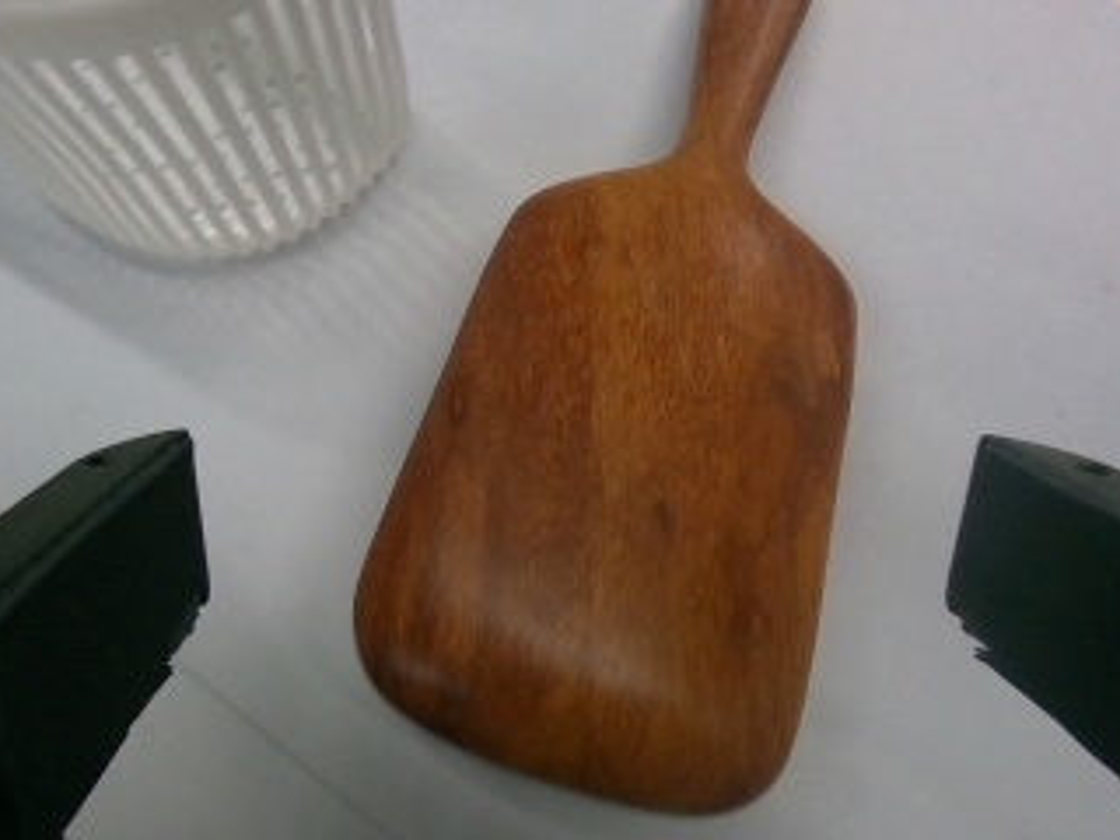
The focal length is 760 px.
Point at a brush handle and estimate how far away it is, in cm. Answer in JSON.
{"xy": [729, 106], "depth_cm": 18.9}
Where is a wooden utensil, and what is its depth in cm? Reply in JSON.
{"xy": [589, 596], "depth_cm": 13.1}
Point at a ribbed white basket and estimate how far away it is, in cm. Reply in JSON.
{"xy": [197, 117], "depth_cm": 15.4}
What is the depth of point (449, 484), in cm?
14.2
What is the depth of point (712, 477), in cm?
14.0
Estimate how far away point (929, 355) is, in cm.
19.5
